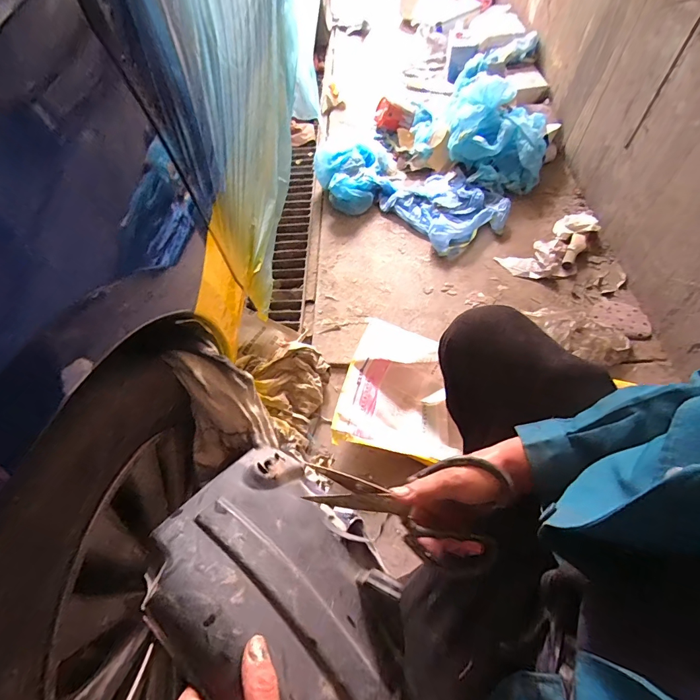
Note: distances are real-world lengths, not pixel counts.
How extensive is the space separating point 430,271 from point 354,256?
25.0 cm

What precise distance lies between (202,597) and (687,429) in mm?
420

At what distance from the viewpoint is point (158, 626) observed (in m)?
0.364

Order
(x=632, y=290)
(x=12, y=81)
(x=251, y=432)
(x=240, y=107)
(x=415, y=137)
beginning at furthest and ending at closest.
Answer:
(x=415, y=137) → (x=632, y=290) → (x=240, y=107) → (x=251, y=432) → (x=12, y=81)

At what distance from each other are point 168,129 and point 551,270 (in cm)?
105.4

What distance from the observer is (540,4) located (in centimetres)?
161.5

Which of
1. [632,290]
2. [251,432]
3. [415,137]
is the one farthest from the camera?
[415,137]

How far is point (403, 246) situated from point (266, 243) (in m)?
0.545

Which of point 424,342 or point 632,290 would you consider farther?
point 632,290

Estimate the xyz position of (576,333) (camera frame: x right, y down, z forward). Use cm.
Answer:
(58.0, -4.1, 98.9)

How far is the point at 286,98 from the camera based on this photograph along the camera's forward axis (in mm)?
1093

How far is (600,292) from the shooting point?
1095 mm

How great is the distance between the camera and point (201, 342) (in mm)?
537

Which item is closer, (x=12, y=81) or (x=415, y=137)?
(x=12, y=81)

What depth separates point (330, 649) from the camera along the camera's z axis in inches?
13.78

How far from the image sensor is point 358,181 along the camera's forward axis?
1.315 meters

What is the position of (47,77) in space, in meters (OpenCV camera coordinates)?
(-0.277, -0.249, 0.354)

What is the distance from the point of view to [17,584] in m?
0.279

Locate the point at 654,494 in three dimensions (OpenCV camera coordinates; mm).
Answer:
(168, 80, 213)

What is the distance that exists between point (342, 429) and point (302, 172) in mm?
1069

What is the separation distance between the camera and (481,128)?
131.4cm

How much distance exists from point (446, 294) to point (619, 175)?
615 mm

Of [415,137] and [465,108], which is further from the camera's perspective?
[415,137]
